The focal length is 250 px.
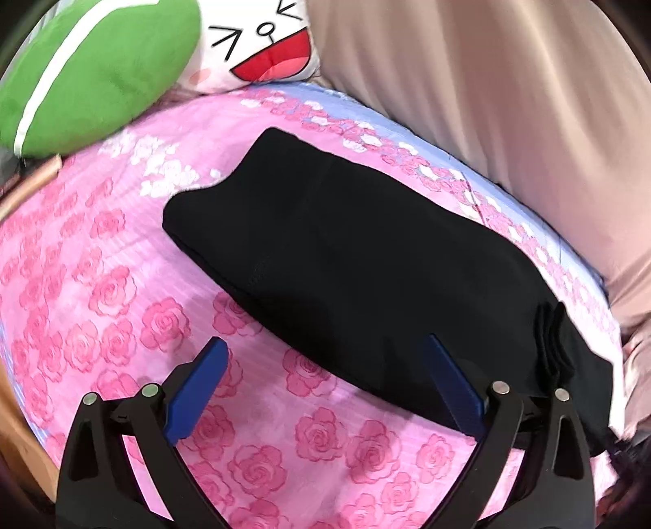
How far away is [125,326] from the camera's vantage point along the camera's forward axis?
0.12 meters

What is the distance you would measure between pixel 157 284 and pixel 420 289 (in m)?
0.20

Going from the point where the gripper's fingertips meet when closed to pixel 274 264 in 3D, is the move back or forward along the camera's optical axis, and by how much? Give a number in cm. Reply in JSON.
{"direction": "forward", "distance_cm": 3.7}

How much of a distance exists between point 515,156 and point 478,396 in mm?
507

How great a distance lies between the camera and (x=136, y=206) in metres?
0.17

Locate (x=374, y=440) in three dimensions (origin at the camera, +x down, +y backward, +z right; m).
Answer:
(0.106, -0.123, 0.032)

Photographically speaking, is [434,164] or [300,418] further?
[434,164]

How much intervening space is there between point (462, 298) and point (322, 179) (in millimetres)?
163

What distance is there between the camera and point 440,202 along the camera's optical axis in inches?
12.34

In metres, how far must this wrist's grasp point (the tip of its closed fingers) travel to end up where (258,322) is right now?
0.04

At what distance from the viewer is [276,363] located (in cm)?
13.9

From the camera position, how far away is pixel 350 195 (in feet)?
0.71

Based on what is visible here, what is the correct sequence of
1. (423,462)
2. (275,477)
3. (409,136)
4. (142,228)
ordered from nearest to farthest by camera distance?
1. (275,477)
2. (423,462)
3. (142,228)
4. (409,136)

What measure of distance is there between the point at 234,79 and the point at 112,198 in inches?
13.85

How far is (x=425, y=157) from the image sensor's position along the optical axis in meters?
0.40

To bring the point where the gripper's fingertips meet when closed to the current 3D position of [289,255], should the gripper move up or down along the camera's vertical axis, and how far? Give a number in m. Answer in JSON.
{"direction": "up", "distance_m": 0.042}

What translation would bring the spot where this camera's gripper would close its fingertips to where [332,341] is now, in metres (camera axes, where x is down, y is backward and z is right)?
(0.013, -0.020, 0.006)

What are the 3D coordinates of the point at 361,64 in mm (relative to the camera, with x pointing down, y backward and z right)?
(-424, -399, 82)

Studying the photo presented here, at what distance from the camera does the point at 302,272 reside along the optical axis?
0.17 metres

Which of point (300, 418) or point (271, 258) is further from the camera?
point (271, 258)

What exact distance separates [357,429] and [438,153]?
512mm

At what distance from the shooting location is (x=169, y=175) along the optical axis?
20.6 centimetres

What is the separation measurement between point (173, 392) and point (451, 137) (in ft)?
1.87

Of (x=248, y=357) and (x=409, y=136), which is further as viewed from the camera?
(x=409, y=136)

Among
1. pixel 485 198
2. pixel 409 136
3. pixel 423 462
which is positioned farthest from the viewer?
pixel 409 136

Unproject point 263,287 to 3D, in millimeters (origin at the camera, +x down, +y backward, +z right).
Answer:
(14, -155, -38)

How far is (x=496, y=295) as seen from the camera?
20.7cm
